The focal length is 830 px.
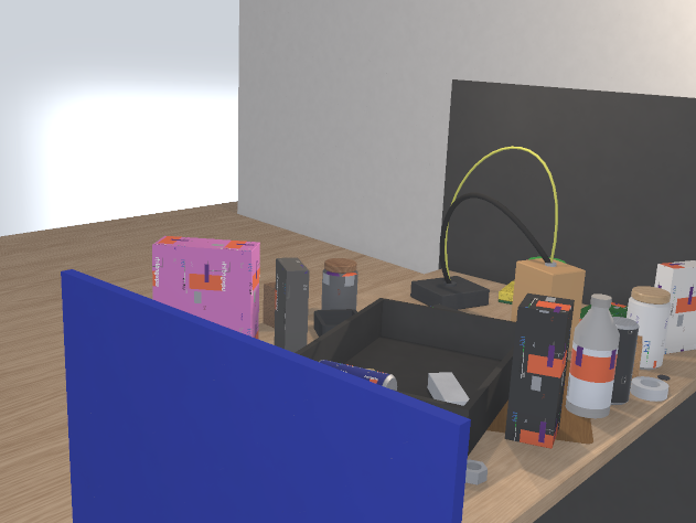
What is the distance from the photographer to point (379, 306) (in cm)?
156.3

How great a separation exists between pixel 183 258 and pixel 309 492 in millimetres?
497

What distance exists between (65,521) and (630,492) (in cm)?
152.1

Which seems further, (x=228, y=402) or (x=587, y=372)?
(x=587, y=372)

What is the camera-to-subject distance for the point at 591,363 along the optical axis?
126.1 centimetres

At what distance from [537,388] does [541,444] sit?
83 mm

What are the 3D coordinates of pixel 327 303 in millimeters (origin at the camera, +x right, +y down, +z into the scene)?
(-42, 84, 1656)

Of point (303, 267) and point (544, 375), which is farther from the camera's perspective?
point (303, 267)

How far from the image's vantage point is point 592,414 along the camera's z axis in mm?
1280

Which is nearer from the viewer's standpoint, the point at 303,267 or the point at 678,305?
the point at 303,267

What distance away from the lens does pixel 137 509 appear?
126.6 centimetres

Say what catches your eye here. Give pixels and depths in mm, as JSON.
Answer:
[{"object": "jar", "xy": [339, 284], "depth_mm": 1635}, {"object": "bottle", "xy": [593, 361], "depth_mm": 1259}, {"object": "box", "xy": [682, 302], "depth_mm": 1555}]

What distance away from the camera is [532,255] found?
1.926 metres

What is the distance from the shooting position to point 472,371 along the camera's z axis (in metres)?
1.439

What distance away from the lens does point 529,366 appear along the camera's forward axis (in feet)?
3.814

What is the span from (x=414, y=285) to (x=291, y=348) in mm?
472

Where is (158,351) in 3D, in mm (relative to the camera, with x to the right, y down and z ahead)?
(-264, 125, 1159)

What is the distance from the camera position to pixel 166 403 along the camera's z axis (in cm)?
116.8
